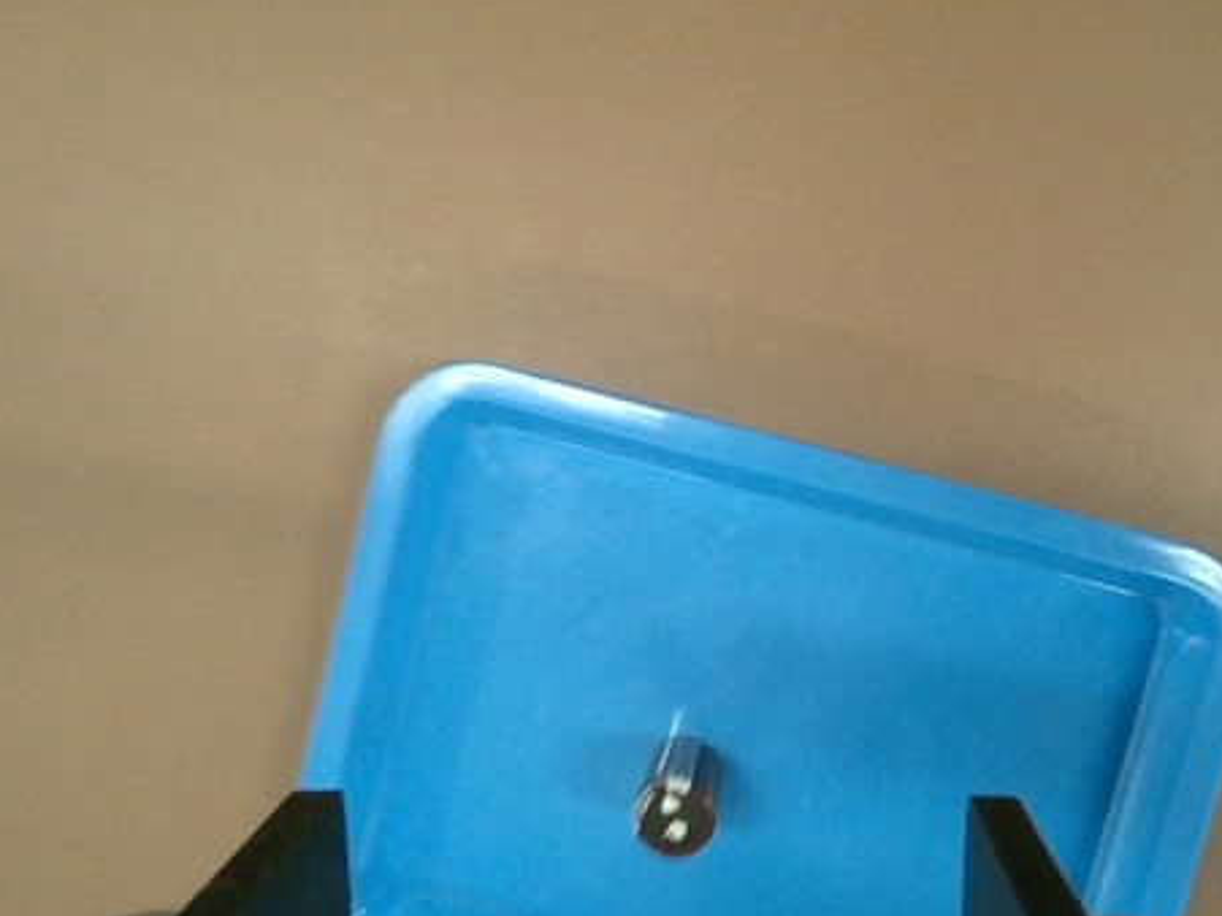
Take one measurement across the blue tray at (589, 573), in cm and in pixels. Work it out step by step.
Actual span: about 33.0 cm
Opposite edges: (326, 677), (1189, 893)
Span in pixels = sqrt((1189 - 326)^2 + (893 - 677)^2) = 890 px
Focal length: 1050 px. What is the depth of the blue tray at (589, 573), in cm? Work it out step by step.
Distance = focal length * actual span / span in pixels = 1050 * 33.0 / 890 = 38.9 cm
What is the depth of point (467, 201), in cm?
41.2
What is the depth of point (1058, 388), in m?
0.407
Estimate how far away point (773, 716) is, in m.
0.417
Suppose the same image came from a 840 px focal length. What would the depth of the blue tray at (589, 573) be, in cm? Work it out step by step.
Distance = focal length * actual span / span in pixels = 840 * 33.0 / 890 = 31.1 cm
